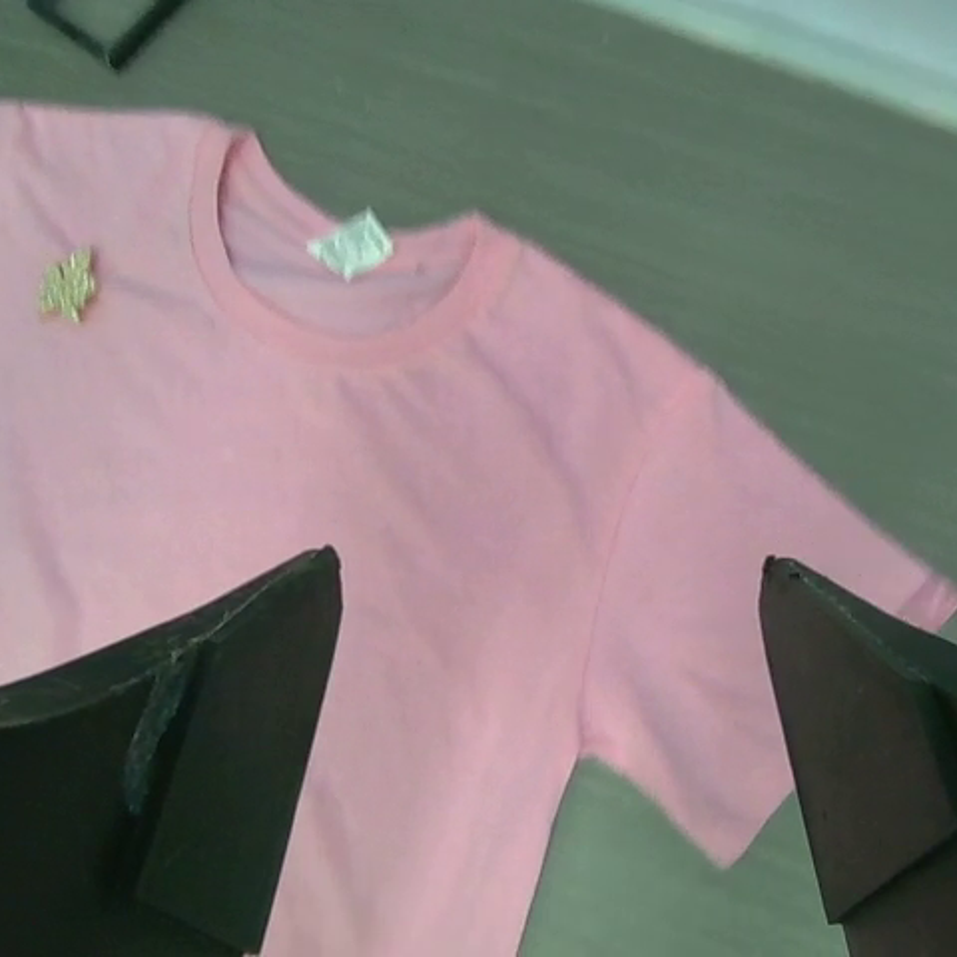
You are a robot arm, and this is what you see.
Operator: I'd like the distance from the camera to the shirt at [551, 507].
Robot: Roughly 404 millimeters
Operator: how wide would u say the gold brooch at [68, 288] is
Robot: Roughly 32 millimeters
